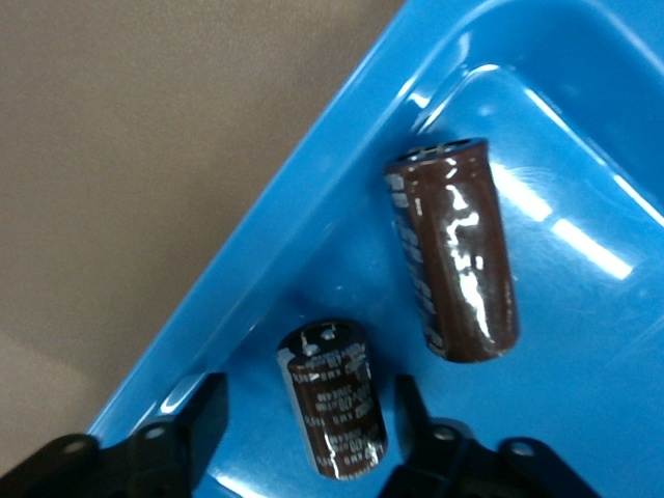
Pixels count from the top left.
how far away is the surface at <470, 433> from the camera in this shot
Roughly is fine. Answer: The surface at <470, 433> sits about 11 cm away.
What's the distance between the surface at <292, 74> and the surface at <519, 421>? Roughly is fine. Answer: My estimate is 15 cm.
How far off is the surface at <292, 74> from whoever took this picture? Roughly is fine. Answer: The depth is 12 cm.
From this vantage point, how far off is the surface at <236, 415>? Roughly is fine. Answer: 16 cm, roughly.
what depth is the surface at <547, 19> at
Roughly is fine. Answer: Somewhere near 9 cm.
